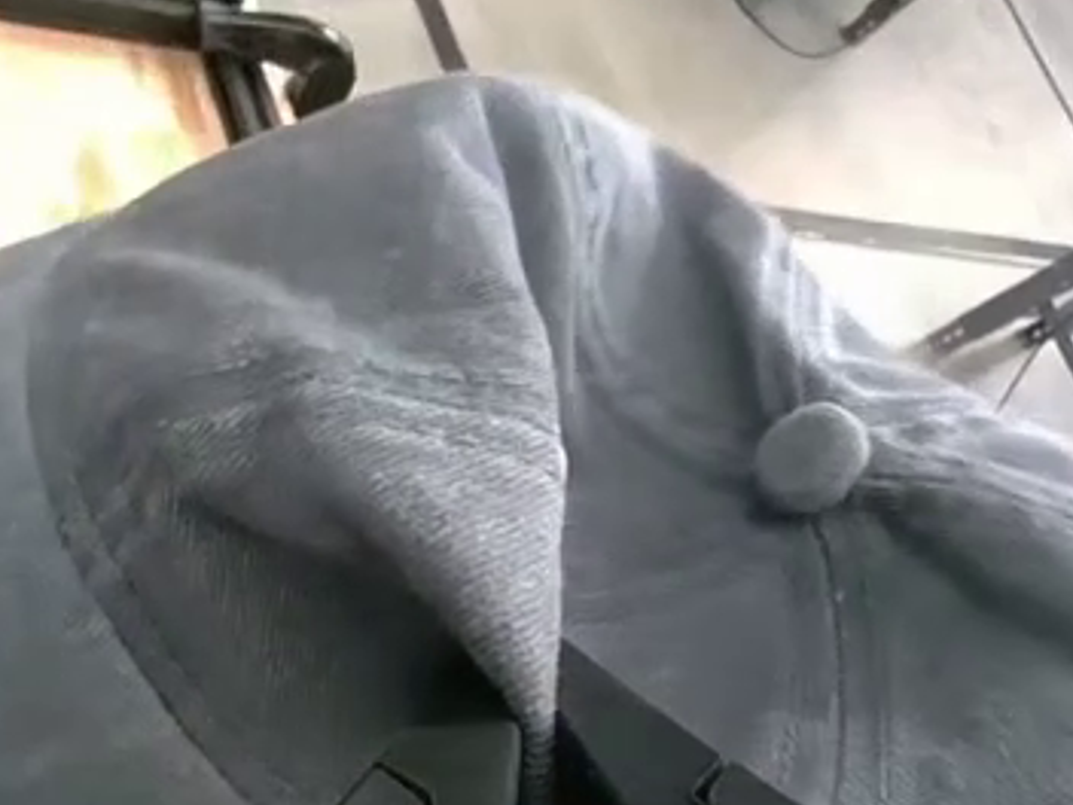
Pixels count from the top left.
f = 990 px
The top button is at a depth of thirteen centimetres.
